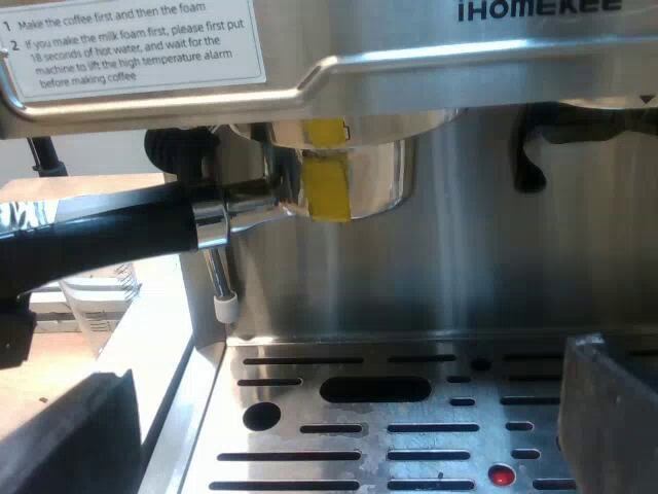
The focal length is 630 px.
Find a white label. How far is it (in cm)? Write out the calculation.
Position in the image: (129, 40)
Endpoints: (8, 55), (257, 34)
Apparent size = sqrt((257 - 8)**2 + (55 - 34)**2) = 250 px
Real size ~ 6.8 cm
Depth = focal length * real size / apparent size = 630 * 6.8 / 250 = 17.1 cm
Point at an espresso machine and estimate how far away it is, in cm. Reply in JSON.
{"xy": [443, 257], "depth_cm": 32.6}
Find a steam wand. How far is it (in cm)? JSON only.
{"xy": [218, 273], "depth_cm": 33.0}
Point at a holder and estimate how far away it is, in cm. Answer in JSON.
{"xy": [385, 180], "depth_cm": 23.2}
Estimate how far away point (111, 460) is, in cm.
9.6
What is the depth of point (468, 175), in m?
0.303
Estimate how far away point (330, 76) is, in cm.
16.8
